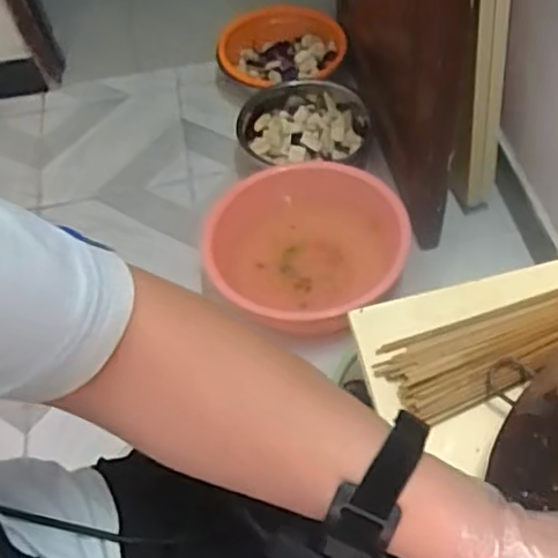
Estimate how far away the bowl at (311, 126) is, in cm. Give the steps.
Endpoints: (235, 127), (370, 122)
Physical span ≈ 27.6 cm
Apparent span = √((370 − 235)² + (127 − 122)²) = 135 px
Focal length ≈ 690 px
Distance from the camera = focal length × physical span / apparent span = 690 × 27.6 / 135 = 141.1 cm
